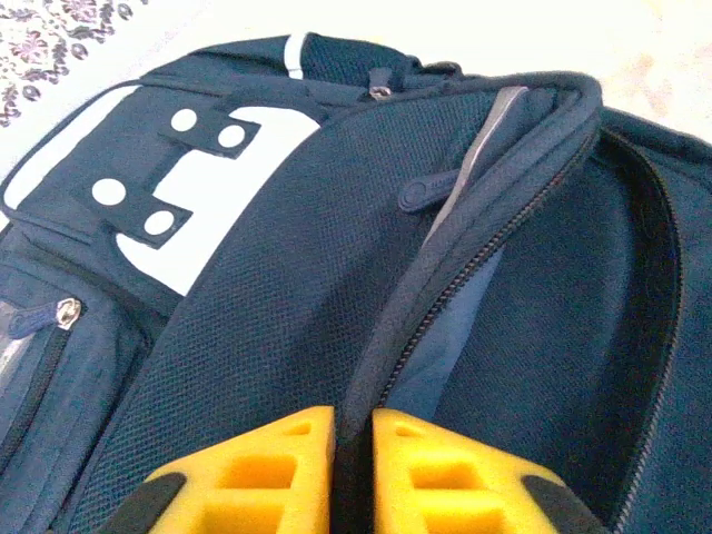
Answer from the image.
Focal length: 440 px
**Judging from the image, how far is the spot at pixel column 415, row 472 from the spot at pixel column 109, row 129?
[A] 10.8 inches [B] 21.3 inches**
[A]

**Looking at this photo, is the spot at pixel column 109, row 129 farther from the camera than the spot at pixel column 52, row 494?
[A] No [B] Yes**
[B]

**Please give distance of the spot at pixel column 52, row 494 from the spot at pixel column 462, row 475.
[A] 6.8 inches [B] 12.9 inches [C] 24.7 inches [D] 47.1 inches**
[A]

**Which would the camera see as farther away: the spot at pixel column 347, row 149 or the spot at pixel column 415, row 472?
[A] the spot at pixel column 347, row 149 [B] the spot at pixel column 415, row 472**
[A]

**How far from the camera would you say the spot at pixel column 350, row 468 is?
[A] 3.2 inches [B] 4.7 inches**
[A]

